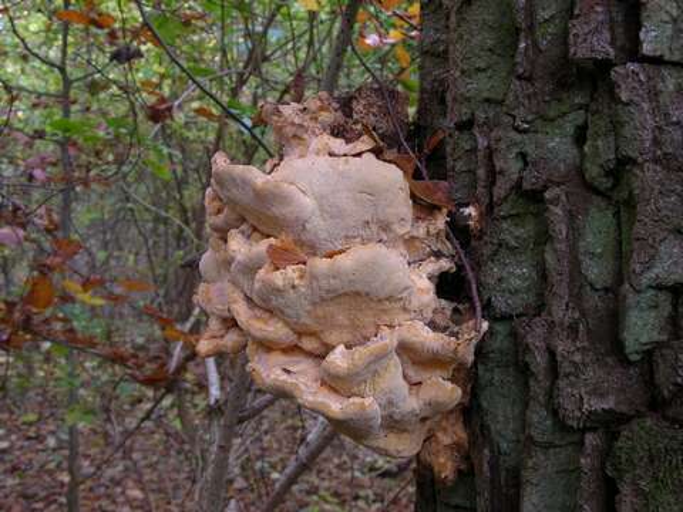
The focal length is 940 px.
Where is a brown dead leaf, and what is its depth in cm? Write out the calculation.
Location: (433, 192)
Edge pixels: (409, 182), (454, 204)
Apparent span = √((454 - 409)² + (204 - 182)²) = 50 px
True span ≈ 4.6 cm
Depth = focal length × true span / apparent span = 940 × 4.6 / 50 = 86.5 cm
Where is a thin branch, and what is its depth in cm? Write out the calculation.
Location: (427, 177)
Edge pixels: (350, 43), (478, 330)
Apparent span = √((478 - 350)² + (330 - 43)²) = 314 px
True span ≈ 28.4 cm
Depth = focal length × true span / apparent span = 940 × 28.4 / 314 = 85.0 cm
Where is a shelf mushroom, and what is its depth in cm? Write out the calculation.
Location: (335, 282)
Edge pixels: (261, 114), (417, 450)
Apparent span = √((417 - 261)² + (450 - 114)²) = 370 px
True span ≈ 32.8 cm
Depth = focal length × true span / apparent span = 940 × 32.8 / 370 = 83.3 cm
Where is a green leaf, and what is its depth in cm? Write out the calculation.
Location: (76, 130)
Edge pixels: (46, 124), (101, 135)
Apparent span = √((101 - 46)² + (135 - 124)²) = 56 px
True span ≈ 8.7 cm
Depth = focal length × true span / apparent span = 940 × 8.7 / 56 = 146.0 cm
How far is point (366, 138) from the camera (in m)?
0.873
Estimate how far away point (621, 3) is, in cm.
80.3
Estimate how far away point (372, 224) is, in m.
0.841
